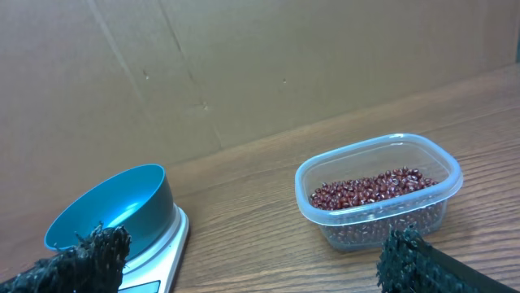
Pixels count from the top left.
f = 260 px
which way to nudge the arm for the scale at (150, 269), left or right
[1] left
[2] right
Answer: [1]
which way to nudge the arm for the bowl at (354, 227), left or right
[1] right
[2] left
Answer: [1]
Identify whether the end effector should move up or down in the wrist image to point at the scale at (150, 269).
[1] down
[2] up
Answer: [1]
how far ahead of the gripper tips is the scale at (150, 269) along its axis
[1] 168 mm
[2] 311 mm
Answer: [1]
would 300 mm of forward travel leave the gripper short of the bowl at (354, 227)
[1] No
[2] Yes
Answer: [1]
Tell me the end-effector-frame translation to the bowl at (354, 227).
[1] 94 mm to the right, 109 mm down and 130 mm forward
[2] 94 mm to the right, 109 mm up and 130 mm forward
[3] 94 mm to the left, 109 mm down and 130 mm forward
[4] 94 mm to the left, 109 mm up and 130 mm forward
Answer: [1]
